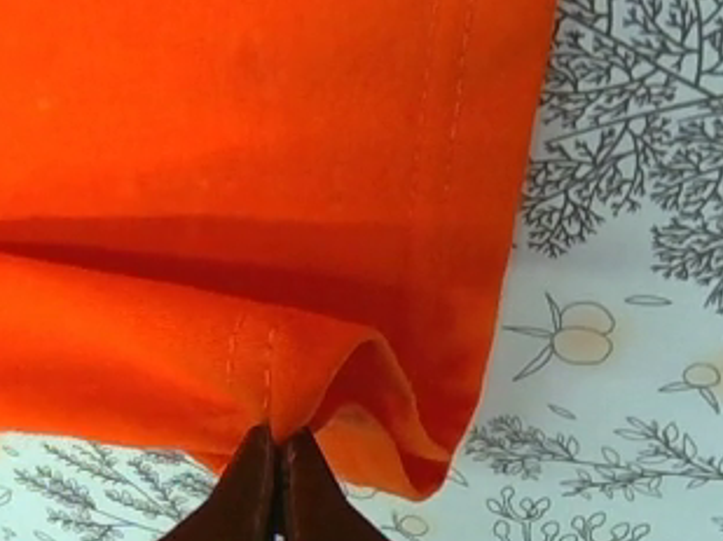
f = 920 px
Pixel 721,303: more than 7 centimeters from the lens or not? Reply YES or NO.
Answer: YES
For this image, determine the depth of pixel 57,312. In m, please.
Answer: Estimated at 0.196 meters.
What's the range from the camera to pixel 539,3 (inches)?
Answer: About 5.7 inches.
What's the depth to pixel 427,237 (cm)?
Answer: The camera is 17.1 centimeters from pixel 427,237.
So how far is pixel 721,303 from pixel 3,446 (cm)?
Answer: I get 18.8 centimeters.
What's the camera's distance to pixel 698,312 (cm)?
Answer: It's 16.9 centimeters away.
